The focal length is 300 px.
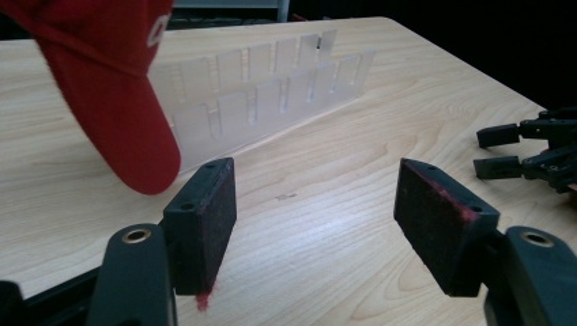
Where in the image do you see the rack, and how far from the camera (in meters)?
[271, 88], 0.320 meters

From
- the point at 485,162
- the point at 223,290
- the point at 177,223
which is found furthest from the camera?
the point at 485,162

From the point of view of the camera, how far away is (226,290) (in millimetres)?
229

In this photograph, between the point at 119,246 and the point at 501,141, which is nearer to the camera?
the point at 119,246

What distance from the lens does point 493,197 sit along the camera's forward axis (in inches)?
13.43

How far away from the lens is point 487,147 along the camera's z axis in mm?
410

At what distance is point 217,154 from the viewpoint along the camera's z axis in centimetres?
32.1

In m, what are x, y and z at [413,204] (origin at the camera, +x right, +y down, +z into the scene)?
(0.040, 0.013, 0.096)

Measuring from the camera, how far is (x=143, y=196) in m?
0.283

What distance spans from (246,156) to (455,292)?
27.7 cm

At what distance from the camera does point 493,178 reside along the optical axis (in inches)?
13.67

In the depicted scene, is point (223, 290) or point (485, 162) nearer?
point (223, 290)

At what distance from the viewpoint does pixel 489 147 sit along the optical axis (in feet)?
1.350

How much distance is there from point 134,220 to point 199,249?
22.2 centimetres

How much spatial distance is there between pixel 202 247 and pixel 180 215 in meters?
0.010

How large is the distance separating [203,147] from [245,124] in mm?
53

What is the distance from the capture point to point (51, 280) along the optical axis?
0.650ft

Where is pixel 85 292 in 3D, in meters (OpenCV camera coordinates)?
(-0.044, 0.028, 0.063)
